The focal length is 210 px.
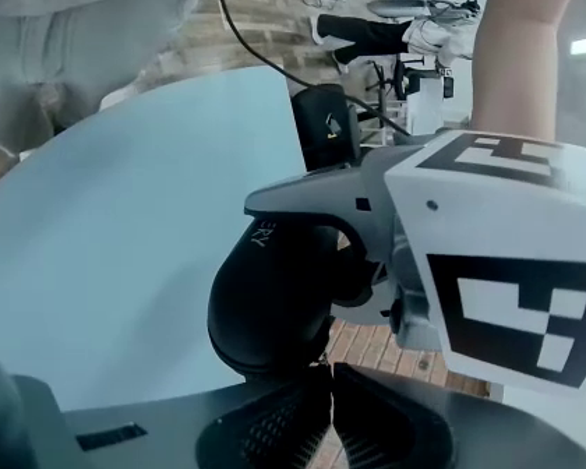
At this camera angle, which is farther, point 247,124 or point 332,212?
point 247,124

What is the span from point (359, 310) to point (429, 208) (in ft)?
0.329

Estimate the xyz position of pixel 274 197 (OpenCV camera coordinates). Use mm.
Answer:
(-12, -24, 138)

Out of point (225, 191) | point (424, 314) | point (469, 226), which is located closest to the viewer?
point (469, 226)

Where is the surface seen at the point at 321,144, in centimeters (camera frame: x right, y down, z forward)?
(16.5, -56.8, 129.5)

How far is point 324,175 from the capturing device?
11.8 centimetres

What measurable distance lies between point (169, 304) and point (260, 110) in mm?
429

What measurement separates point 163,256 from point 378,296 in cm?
34.1

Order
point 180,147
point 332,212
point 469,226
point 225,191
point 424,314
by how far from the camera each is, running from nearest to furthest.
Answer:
point 469,226
point 424,314
point 332,212
point 180,147
point 225,191

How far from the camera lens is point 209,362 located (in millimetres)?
415

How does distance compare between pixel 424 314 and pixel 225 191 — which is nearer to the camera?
pixel 424 314

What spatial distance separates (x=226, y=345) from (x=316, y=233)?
88 mm

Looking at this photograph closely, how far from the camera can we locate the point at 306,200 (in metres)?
0.127

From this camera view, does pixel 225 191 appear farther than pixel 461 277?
Yes

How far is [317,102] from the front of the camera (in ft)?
4.103

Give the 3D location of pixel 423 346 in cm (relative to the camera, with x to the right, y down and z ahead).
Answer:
(6.5, 5.6, 8.4)

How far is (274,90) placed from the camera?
0.473m

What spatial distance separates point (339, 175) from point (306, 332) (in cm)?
9.0

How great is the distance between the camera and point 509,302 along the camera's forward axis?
0.142 ft

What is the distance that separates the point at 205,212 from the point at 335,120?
3.809ft

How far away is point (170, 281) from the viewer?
0.345 m

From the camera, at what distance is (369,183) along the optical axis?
0.102m

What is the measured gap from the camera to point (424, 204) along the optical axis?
0.187 ft
